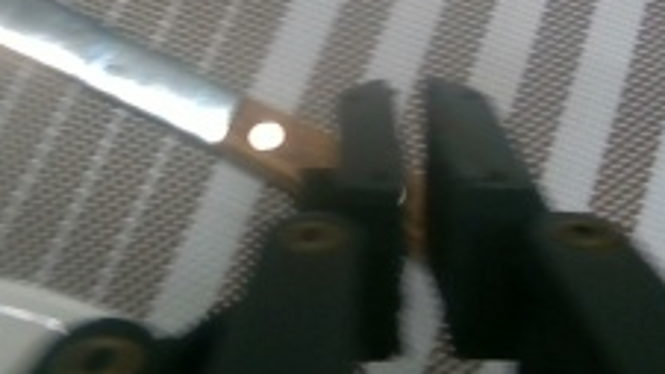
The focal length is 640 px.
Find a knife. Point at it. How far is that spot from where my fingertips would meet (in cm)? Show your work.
Where the fingertips would meet: pixel (399, 146), depth ≈ 11.2 cm
Knife: pixel (278, 145), depth ≈ 13.5 cm
Ahead = object depth − fingertip depth = 13.5 − 11.2 = 2.3 cm
Right of the fingertips ≈ -2.4 cm
Down from the fingertips ≈ 0.2 cm
Total distance = √(ahead² + right² + down²) = √(2.3² + (-2.4)² + 0.2²) = 3.3 cm
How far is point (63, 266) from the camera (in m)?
0.133
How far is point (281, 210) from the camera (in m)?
0.137
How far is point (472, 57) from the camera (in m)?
0.148
